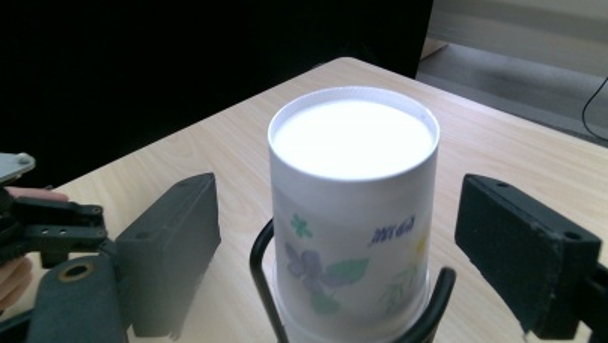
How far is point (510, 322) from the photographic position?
23.6 centimetres

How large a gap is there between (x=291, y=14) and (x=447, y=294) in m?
0.98

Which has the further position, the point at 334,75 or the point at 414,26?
the point at 414,26

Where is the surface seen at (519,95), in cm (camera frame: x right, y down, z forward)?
(106.9, -37.7, 159.4)

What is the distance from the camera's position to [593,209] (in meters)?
0.30

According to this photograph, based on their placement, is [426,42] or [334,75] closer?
[334,75]

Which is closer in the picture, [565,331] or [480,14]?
[565,331]

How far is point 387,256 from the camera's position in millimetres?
105

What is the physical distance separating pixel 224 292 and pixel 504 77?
1955 millimetres

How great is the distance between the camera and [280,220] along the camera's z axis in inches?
4.56

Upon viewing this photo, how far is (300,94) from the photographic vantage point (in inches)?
20.72

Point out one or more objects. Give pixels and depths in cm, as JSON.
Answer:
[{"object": "flower-printed top cup", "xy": [352, 209], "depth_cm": 9.6}]

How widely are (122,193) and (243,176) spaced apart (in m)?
0.15

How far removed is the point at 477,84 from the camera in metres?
1.72

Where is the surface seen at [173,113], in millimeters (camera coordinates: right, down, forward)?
(-325, -145, 820)

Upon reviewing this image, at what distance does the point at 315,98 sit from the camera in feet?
0.43

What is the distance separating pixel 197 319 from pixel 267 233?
15.3 cm

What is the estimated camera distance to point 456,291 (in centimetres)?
25.8
